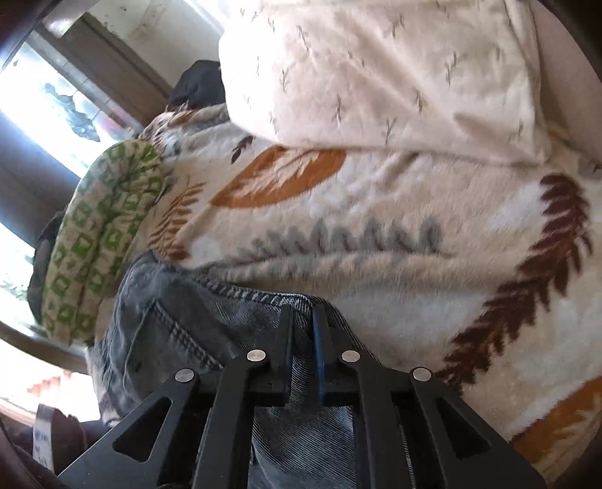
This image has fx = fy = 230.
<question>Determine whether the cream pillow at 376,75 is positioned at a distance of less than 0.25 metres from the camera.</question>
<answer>Yes.</answer>
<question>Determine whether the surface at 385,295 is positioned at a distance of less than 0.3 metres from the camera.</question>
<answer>Yes.</answer>
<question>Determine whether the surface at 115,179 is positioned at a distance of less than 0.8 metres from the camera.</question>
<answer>Yes.</answer>
